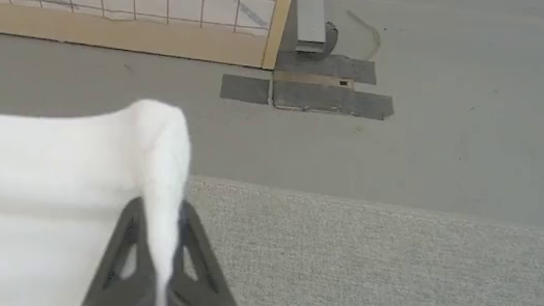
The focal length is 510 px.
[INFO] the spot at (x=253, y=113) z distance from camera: 0.75 m.
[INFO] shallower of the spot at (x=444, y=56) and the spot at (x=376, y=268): The spot at (x=376, y=268).
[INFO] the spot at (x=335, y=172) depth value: 0.72 m.
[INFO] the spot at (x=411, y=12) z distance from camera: 0.93 m.
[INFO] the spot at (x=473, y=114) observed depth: 0.82 m.
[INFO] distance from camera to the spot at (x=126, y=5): 0.71 m.
